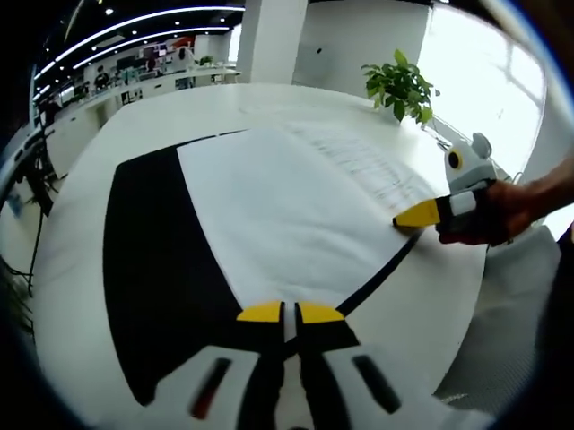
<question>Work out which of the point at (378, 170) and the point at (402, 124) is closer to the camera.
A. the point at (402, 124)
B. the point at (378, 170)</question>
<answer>B</answer>
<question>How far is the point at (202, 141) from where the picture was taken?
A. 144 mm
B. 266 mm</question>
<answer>B</answer>
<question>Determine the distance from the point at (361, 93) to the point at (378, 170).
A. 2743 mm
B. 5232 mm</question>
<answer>A</answer>
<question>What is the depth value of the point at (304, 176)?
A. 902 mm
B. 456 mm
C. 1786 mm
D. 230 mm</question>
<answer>D</answer>
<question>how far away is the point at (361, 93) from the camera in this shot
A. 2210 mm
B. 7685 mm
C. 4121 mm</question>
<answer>A</answer>
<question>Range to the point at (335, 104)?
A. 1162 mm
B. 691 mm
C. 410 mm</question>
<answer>B</answer>
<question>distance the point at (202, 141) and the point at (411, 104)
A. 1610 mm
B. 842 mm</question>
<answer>B</answer>
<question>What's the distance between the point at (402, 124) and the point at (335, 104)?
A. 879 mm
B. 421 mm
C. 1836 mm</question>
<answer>B</answer>
